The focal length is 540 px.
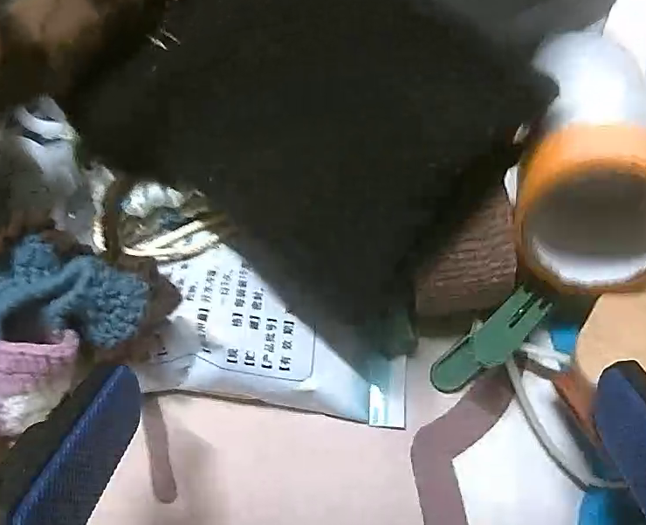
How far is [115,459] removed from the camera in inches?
4.02

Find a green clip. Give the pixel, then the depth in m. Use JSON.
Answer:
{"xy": [493, 329], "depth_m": 0.135}

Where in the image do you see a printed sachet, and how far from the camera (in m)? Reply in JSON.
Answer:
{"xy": [261, 335], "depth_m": 0.152}

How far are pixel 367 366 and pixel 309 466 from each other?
1.30 inches

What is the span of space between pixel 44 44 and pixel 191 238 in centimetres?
7.2

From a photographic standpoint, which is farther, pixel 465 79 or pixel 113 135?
pixel 113 135

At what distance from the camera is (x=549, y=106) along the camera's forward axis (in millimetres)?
121

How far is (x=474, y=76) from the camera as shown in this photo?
12.0 cm

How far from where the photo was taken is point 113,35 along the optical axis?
0.141 metres

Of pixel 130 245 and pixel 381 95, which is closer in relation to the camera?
pixel 381 95

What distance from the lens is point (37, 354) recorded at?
0.427 feet

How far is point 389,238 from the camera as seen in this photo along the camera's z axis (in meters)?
0.125

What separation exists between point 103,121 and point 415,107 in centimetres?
8.7

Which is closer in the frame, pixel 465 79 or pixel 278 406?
pixel 465 79

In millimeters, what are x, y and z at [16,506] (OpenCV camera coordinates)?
(-47, 38, 67)

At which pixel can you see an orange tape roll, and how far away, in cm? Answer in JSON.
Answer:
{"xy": [600, 211], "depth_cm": 12.5}

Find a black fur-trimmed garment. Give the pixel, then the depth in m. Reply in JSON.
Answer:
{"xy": [209, 45], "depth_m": 0.139}

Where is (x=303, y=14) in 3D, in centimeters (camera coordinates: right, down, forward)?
(-0.6, -6.6, 13.4)

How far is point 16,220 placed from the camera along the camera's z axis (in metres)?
0.144

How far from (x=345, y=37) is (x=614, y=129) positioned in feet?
0.233

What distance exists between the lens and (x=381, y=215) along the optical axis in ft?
0.412
